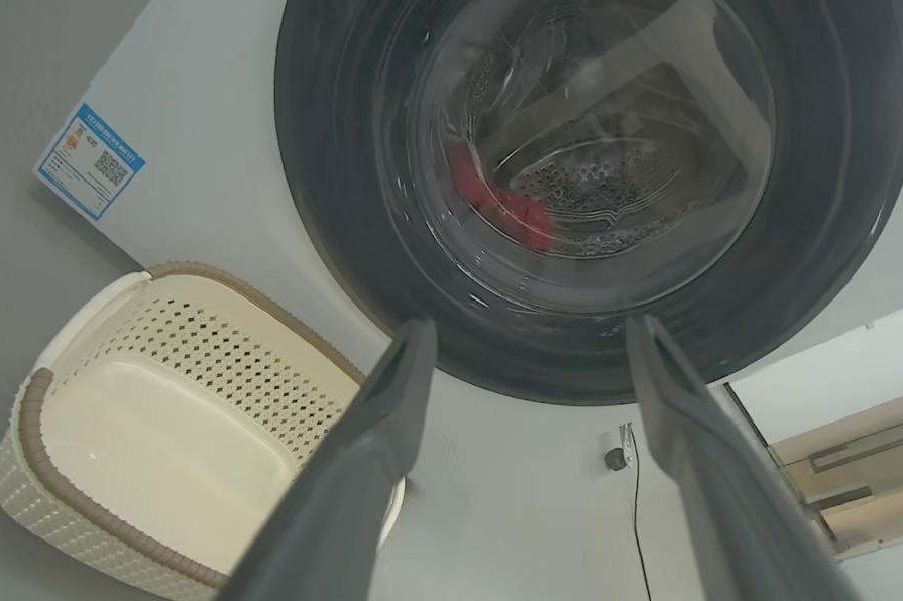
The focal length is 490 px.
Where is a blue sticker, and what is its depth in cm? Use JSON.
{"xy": [89, 166], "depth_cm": 40.7}
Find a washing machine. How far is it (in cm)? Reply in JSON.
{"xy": [533, 114], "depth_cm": 40.6}
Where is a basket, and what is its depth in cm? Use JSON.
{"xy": [187, 391], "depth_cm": 46.7}
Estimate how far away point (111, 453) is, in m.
0.404
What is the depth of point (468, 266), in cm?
45.3
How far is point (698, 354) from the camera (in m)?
0.429
